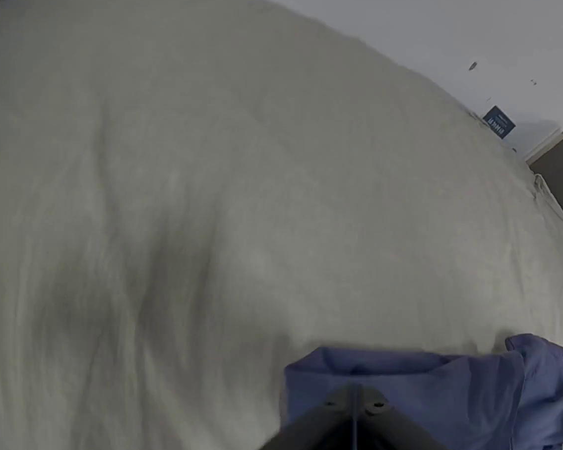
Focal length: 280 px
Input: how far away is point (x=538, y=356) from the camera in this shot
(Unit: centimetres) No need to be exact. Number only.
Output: 19
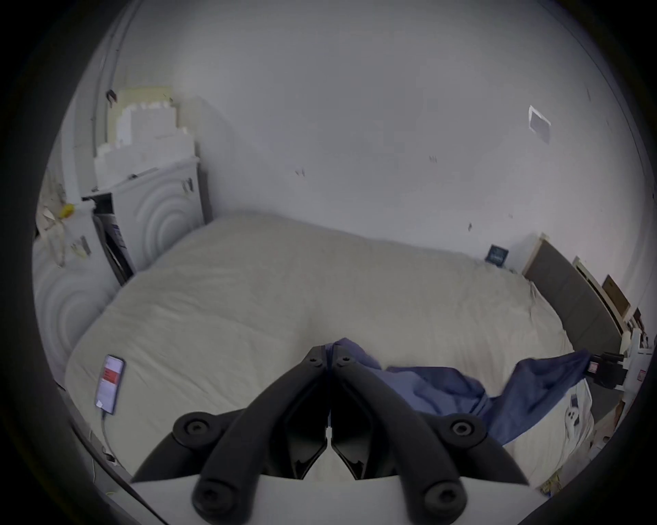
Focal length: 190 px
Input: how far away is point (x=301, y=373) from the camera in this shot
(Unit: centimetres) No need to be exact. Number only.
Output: 8
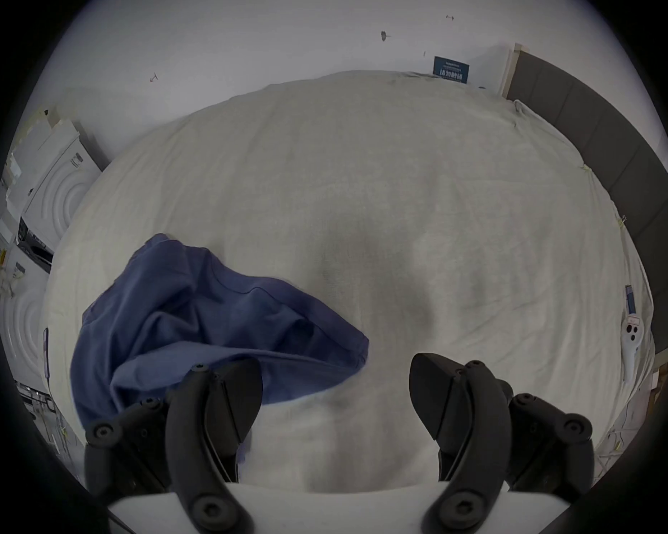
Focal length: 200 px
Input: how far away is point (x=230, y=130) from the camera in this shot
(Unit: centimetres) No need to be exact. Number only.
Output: 34
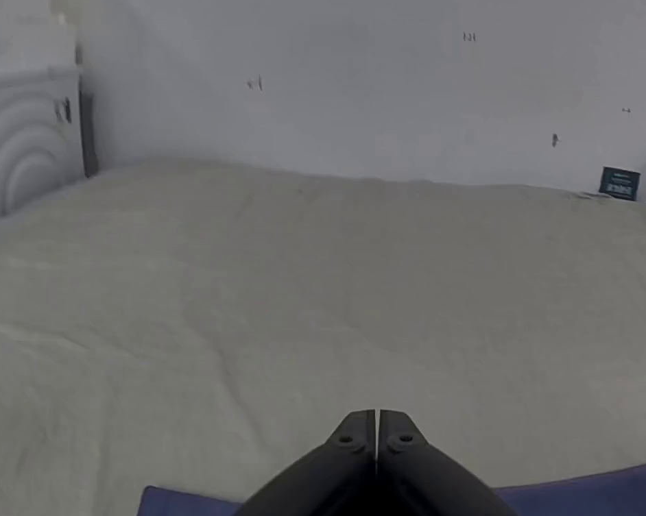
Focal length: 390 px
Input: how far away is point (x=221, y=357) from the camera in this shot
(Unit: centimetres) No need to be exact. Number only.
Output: 39
